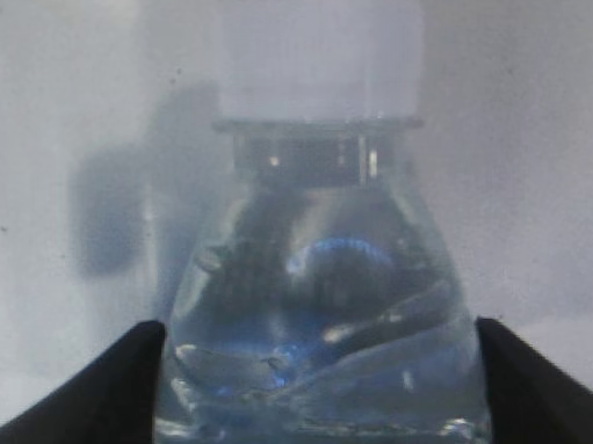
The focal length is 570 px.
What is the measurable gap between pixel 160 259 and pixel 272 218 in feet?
0.085

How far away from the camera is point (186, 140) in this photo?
11.9 centimetres

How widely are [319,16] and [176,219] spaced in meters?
0.052

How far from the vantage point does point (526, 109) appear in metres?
0.124

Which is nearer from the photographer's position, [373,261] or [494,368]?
[494,368]

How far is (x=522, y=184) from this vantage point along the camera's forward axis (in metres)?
0.129

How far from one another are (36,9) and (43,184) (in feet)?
0.112

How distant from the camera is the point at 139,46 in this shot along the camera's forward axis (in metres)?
0.114

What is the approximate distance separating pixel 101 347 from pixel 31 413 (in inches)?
1.81

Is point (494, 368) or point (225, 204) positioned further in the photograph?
point (225, 204)

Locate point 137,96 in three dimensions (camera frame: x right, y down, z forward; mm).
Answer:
(-32, -25, 116)

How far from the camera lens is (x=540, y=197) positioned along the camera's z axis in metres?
0.130

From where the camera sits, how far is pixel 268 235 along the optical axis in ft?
0.401

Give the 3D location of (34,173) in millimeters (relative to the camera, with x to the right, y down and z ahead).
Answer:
(-54, -10, 118)

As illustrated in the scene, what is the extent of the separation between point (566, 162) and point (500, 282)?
1.22 inches

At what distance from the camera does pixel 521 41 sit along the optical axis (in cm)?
12.1

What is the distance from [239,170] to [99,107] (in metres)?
0.031

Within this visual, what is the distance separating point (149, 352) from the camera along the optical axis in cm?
10.6

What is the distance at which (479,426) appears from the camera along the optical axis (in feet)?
0.360

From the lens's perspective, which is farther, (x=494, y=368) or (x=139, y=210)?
(x=139, y=210)

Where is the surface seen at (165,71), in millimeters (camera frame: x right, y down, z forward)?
(-26, -30, 115)
